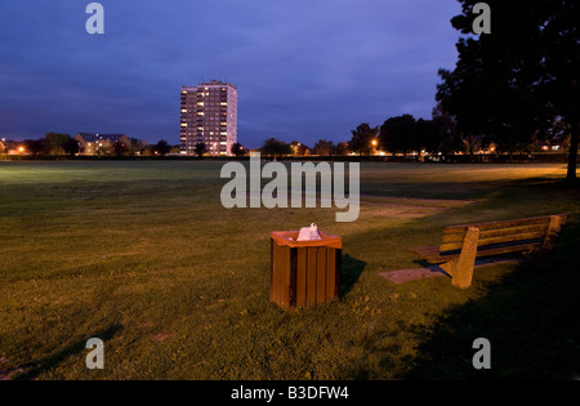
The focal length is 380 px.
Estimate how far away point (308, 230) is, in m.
4.590
